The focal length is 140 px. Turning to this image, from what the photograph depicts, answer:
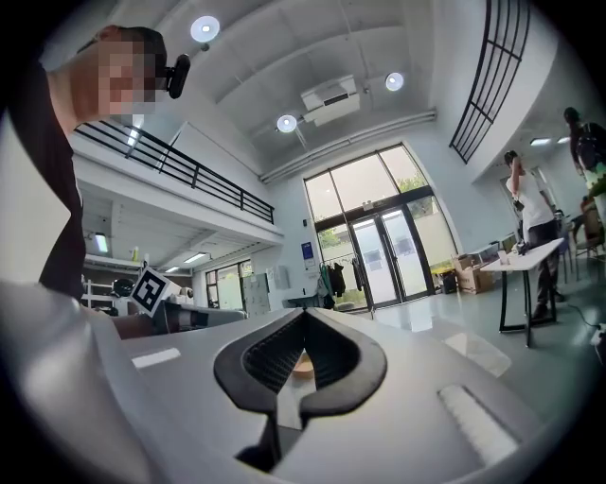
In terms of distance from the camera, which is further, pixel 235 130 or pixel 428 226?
pixel 235 130

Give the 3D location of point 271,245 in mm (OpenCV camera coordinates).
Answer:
(-1052, 223, 4342)

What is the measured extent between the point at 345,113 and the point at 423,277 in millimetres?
4761

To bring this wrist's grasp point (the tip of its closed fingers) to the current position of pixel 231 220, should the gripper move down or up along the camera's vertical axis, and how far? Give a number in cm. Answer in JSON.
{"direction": "up", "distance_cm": 40.3}

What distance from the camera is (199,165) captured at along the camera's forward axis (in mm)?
2343

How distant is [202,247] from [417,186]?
6334 millimetres

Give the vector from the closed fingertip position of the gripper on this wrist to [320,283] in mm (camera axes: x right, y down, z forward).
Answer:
(375, 1044, 3268)

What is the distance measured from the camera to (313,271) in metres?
3.64

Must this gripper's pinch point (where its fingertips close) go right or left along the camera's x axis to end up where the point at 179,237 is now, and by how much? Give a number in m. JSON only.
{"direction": "left", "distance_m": 3.088}

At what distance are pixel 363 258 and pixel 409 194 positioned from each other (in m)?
2.16

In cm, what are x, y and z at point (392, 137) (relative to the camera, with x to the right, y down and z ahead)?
(262.7, -304.2, 339.4)

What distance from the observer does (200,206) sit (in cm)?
208.9

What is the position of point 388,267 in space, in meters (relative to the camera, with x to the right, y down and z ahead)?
(2.067, 0.721, 3.226)

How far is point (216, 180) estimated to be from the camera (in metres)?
2.81

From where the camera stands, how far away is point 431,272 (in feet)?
8.97

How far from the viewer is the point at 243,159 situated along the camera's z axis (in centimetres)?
385.0

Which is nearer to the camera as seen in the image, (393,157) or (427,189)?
(427,189)

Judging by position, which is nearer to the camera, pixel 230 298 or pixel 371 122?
pixel 371 122

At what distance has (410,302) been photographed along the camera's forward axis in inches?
107.65

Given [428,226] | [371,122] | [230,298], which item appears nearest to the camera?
[428,226]

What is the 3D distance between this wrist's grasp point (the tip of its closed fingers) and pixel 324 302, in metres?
3.56

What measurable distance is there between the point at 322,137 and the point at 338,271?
13.725ft

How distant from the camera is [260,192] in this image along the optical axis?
173.65 inches

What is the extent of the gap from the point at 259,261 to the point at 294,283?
1.42 metres

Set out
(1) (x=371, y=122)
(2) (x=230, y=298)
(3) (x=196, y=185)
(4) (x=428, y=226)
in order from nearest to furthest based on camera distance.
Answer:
(3) (x=196, y=185), (4) (x=428, y=226), (1) (x=371, y=122), (2) (x=230, y=298)

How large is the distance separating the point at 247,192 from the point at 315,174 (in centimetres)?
232.9

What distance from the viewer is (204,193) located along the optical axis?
2.45 meters
